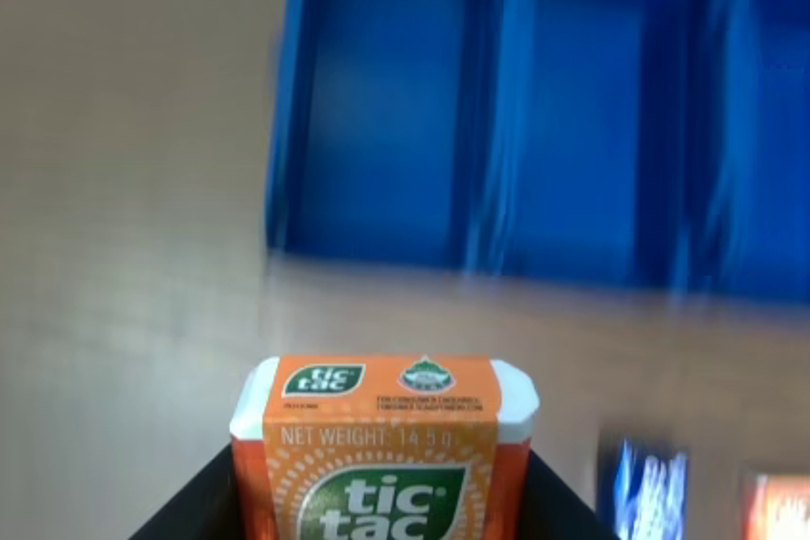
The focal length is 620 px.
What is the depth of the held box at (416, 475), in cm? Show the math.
Physical span ≈ 3.3 cm
Edges: (240, 475), (525, 475)
Span in the image = 525 - 240 = 285 px
Depth = focal length × physical span / span in the image = 620 × 3.3 / 285 = 7.2 cm
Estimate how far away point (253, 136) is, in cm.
33.0
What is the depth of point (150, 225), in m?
0.32
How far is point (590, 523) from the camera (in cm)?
6.7
